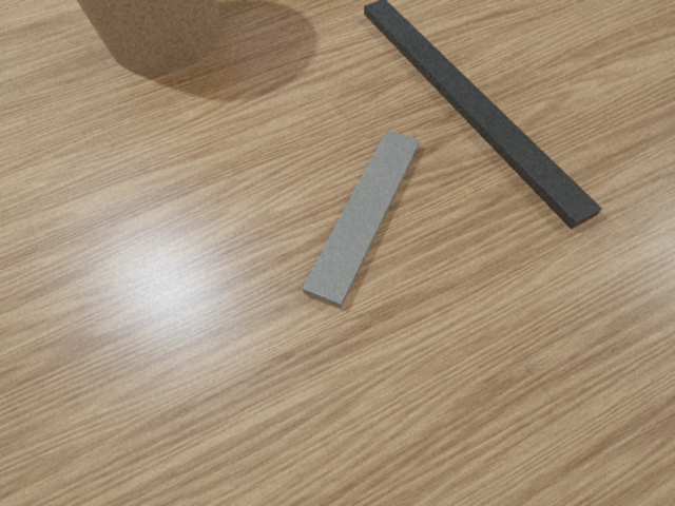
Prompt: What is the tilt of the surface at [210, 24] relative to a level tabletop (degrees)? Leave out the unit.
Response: 86

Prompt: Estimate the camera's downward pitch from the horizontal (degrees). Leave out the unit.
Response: 61

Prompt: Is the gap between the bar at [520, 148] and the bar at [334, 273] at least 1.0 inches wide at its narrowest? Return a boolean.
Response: True

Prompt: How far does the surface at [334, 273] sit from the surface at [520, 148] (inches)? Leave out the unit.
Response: 5.5

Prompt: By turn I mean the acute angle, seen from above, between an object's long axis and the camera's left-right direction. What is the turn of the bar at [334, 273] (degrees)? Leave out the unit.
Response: 66

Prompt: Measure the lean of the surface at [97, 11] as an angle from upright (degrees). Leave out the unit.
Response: 3

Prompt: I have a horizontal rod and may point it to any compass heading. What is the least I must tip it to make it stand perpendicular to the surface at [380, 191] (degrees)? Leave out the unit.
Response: 90

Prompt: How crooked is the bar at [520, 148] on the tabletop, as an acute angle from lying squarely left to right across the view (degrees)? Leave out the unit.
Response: 62

